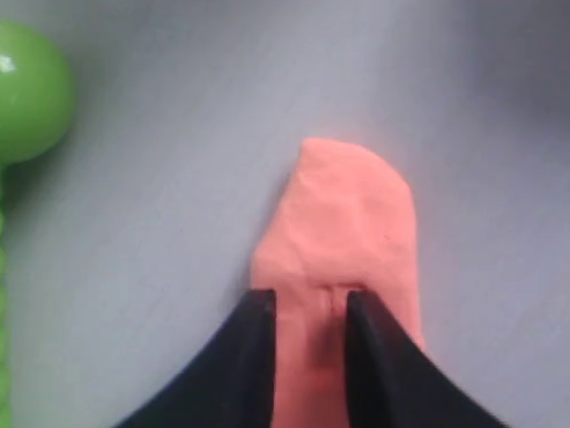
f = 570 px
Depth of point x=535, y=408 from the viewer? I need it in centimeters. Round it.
Approximately 13 cm.
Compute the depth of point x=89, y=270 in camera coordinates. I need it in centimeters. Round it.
Approximately 15 cm.
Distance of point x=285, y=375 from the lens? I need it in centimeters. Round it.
Approximately 12 cm.
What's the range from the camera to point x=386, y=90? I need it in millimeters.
Approximately 129 mm.
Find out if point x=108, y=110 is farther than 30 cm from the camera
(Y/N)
N.
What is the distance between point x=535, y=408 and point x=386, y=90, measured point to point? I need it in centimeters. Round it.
Approximately 8 cm.
